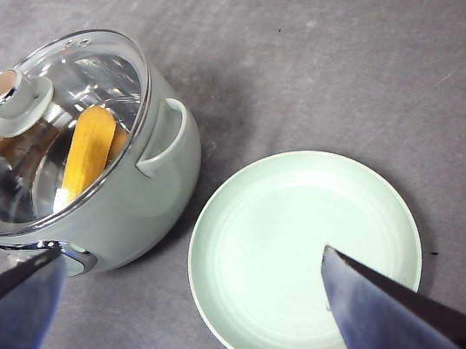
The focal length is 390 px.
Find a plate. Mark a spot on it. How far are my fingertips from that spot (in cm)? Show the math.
Where the fingertips would meet: pixel (193, 255), depth ≈ 13.4 cm
Plate: pixel (263, 229), depth ≈ 39.0 cm
Forward = object depth - fingertip depth = 39.0 - 13.4 = 25.6 cm
Right of the fingertips ≈ 6.9 cm
Down from the fingertips ≈ 2.3 cm
Distance = sqrt(forward^2 + right^2 + down^2) = sqrt(25.6^2 + 6.9^2 + 2.3^2) = 26.6 cm
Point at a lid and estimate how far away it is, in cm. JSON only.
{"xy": [37, 150], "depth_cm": 46.8}
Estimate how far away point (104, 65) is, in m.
0.45
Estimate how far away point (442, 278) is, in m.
0.31
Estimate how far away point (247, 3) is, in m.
0.57
